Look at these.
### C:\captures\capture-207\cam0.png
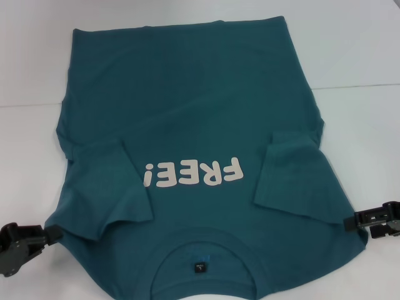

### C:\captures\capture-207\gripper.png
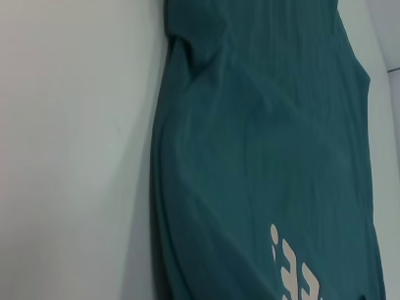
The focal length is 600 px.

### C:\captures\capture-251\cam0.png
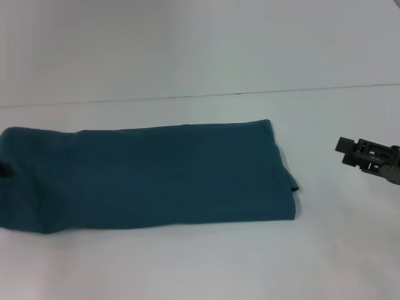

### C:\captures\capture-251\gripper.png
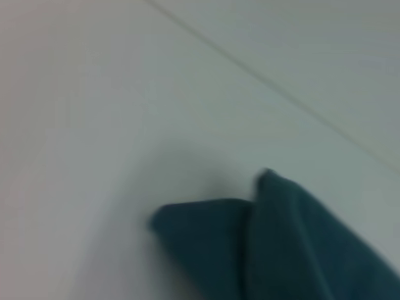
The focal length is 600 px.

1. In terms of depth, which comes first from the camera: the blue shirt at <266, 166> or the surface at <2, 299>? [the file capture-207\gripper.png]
surface at <2, 299>
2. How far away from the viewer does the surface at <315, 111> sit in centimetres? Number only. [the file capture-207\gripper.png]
56.3
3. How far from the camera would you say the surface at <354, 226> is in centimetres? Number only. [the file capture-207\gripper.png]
62.1
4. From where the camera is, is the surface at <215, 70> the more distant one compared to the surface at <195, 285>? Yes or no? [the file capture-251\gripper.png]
Yes
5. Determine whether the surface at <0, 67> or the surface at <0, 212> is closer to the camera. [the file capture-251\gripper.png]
surface at <0, 212>
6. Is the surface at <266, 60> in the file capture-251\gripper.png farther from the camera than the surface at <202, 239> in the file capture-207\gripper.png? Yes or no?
Yes
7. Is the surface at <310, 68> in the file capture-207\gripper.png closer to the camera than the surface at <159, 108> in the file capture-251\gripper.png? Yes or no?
No
